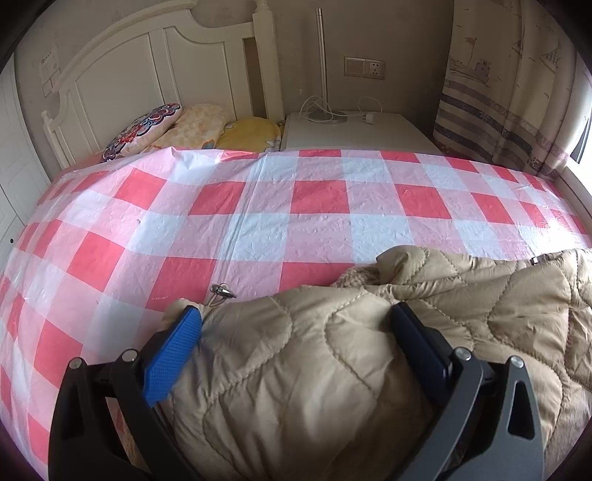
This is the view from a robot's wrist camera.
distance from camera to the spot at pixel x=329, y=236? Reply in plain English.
Around 19.7 centimetres.
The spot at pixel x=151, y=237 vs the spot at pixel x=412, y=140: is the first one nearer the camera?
yes
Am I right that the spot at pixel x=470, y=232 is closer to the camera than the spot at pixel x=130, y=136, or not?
yes
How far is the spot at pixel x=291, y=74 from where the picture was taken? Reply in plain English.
That's 73.2 centimetres.
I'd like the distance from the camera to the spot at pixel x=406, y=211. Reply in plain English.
21.2 centimetres from the camera.
